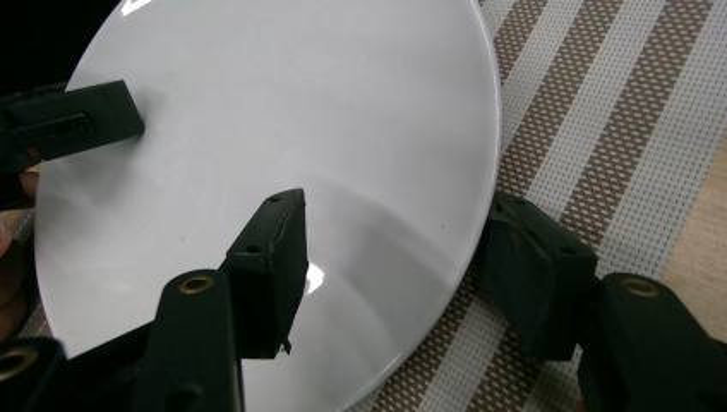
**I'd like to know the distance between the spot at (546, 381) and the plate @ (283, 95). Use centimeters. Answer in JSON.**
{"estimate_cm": 13.2}

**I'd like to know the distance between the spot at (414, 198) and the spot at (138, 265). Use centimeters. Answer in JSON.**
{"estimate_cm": 12.2}

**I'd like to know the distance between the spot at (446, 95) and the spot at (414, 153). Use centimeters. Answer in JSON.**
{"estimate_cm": 1.7}

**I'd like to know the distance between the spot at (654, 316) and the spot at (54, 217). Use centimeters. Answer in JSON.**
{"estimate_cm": 22.1}

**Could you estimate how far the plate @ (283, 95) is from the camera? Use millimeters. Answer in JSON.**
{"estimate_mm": 151}

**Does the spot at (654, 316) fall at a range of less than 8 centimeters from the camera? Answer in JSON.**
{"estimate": true}

